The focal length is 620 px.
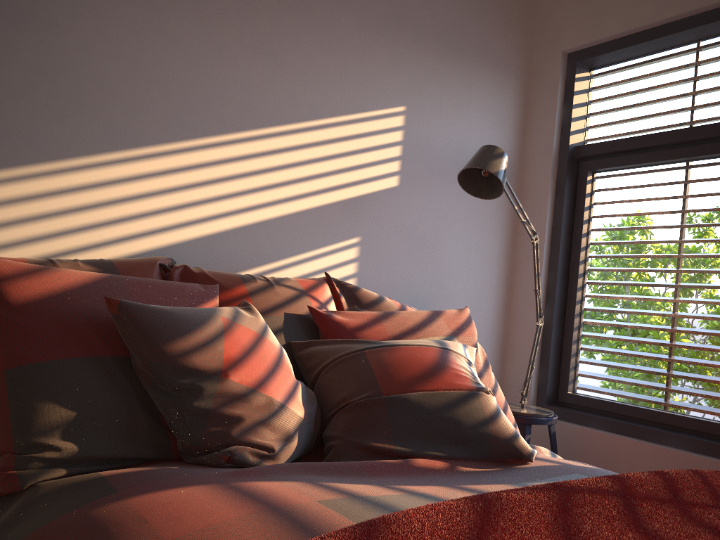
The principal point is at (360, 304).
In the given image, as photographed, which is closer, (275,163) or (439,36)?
(275,163)

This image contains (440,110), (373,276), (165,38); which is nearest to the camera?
(165,38)

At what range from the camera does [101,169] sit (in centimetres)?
214

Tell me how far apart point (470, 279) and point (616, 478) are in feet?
6.92

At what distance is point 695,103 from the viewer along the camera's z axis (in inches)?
114

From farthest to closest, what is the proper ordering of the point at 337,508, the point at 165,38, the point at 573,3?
the point at 573,3, the point at 165,38, the point at 337,508

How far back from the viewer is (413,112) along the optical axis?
2959mm

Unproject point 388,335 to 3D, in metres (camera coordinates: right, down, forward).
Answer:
(0.10, 0.11, 2.19)

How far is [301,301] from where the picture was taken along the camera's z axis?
7.40ft

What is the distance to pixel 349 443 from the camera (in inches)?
63.5

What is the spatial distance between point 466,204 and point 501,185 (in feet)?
2.25

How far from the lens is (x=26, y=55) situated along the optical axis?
199cm

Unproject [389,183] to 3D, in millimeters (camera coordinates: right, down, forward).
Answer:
(139, -564, 2899)

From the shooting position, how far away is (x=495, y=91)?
329cm

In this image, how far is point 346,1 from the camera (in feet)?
8.85

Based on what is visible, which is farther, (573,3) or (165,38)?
(573,3)

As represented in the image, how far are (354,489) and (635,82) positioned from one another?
109 inches

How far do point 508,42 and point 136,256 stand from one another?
7.52 ft

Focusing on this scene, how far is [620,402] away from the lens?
3085mm

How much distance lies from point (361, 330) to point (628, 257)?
1.67 m

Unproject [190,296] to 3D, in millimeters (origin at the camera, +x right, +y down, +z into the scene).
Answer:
(-516, -24, 1898)

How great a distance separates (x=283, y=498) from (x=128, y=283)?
862 mm

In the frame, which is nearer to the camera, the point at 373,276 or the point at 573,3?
the point at 373,276
